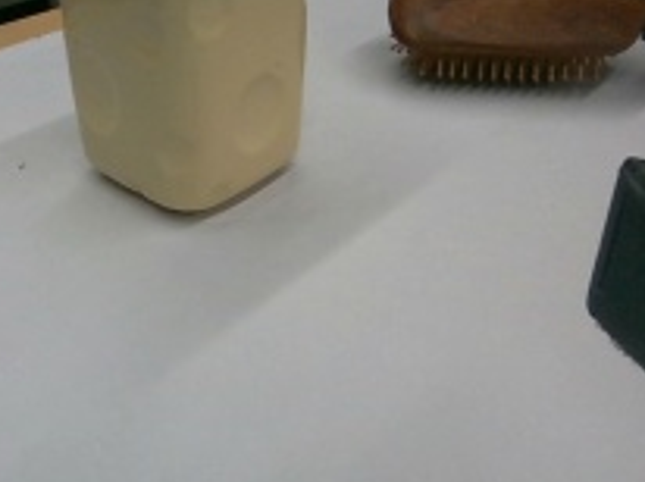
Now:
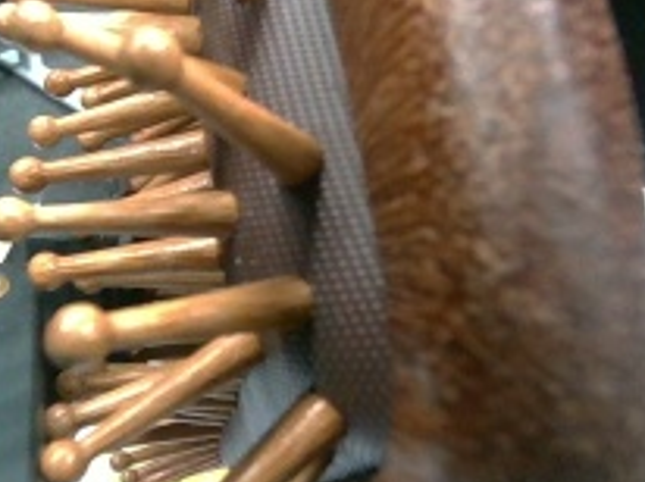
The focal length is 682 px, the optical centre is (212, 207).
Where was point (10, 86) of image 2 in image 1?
hidden
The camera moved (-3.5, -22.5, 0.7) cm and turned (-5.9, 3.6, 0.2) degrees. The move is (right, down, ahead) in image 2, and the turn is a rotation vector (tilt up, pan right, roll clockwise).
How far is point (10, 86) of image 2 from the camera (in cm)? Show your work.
In image 1: hidden, so can't triangulate
Estimated depth ≈ 189.9 cm
